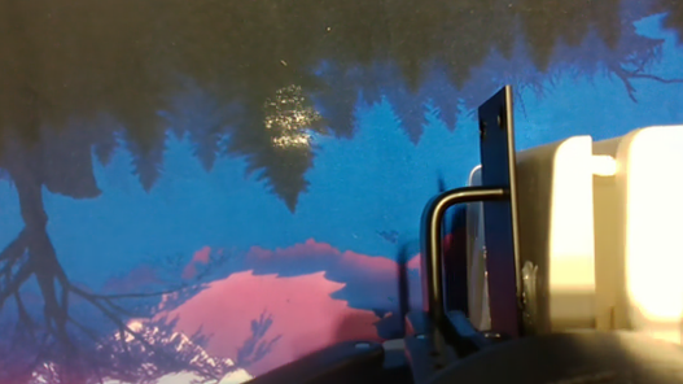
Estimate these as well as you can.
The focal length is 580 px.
In three-dimensional space, how far apart are the surface at 626,97 and the surface at 405,26?
(1) 148 mm
(2) 80 mm
(3) 43 mm
Answer: (1)
Judging from the image, how far is the surface at 647,92 from the surface at 257,306?
(1) 151 mm
(2) 282 mm
(3) 527 mm
Answer: (2)
From this vantage point, how far off is the surface at 257,306?
(1) 118 mm
(2) 366 mm
(3) 208 mm
Answer: (2)
What's the camera's distance to the surface at 405,26?
(1) 371 mm
(2) 183 mm
(3) 91 mm
Answer: (1)
What distance separates the surface at 95,135 from the camera?
(1) 210 mm
(2) 366 mm
(3) 638 mm
(4) 1112 mm
Answer: (2)
Estimate the distance between the camera and the surface at 647,92.
(1) 189 mm
(2) 376 mm
(3) 747 mm
Answer: (2)
please estimate depth for the surface at 397,59
(1) 371 mm
(2) 542 mm
(3) 792 mm
Answer: (1)
